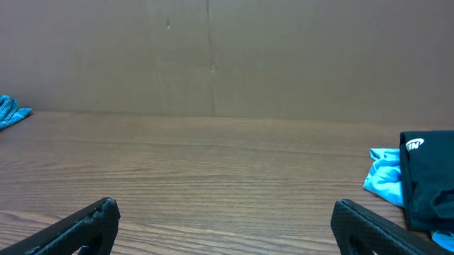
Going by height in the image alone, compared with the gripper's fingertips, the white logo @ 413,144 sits higher.
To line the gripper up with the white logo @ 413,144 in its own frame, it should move 29cm right and 10cm down.
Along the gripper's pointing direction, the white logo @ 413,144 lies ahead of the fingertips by 24cm.
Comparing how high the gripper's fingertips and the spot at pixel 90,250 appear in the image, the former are higher.
